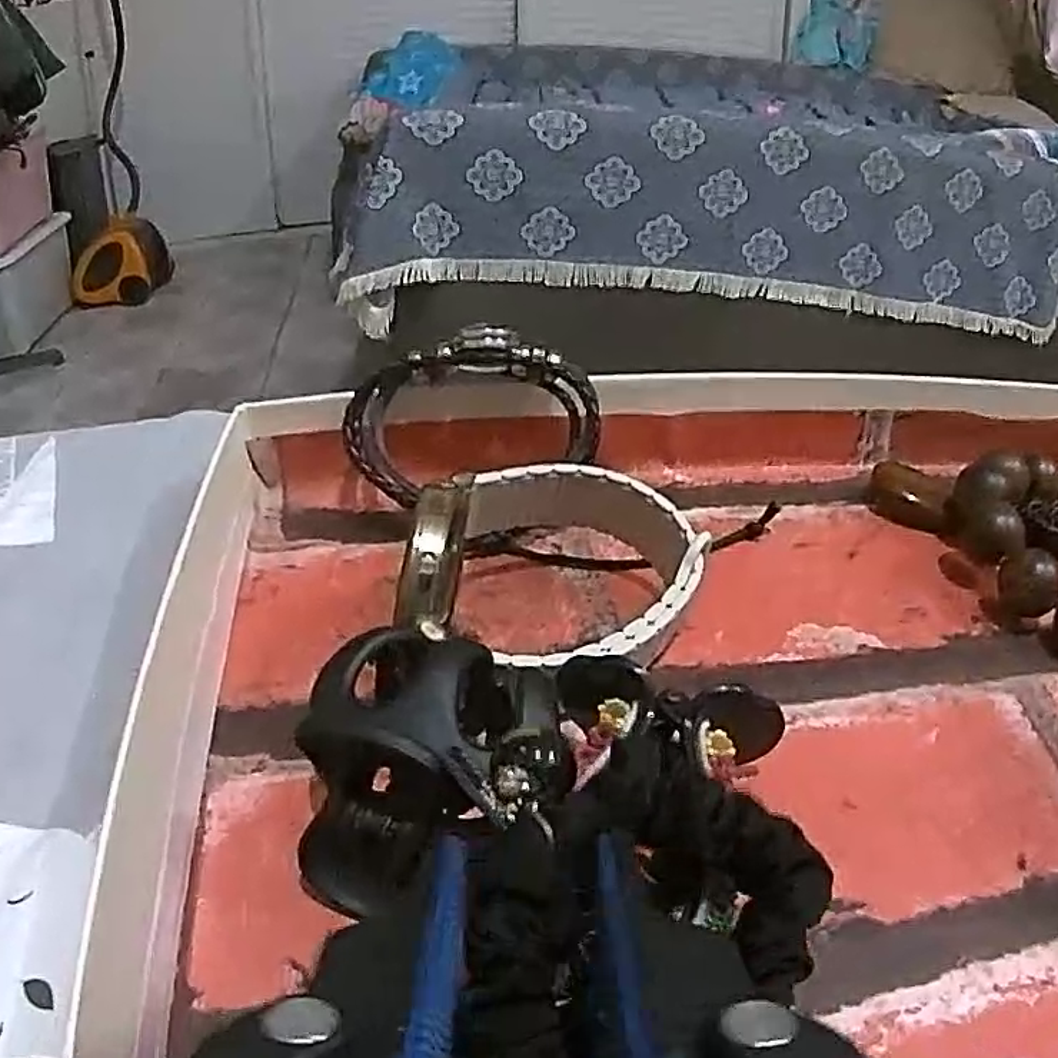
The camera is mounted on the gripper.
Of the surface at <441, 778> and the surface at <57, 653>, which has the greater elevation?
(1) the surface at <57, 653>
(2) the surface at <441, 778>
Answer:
2
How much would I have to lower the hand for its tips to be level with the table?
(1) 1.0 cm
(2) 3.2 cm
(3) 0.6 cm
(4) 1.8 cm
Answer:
2
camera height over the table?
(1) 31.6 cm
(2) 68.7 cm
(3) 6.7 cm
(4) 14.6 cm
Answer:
4
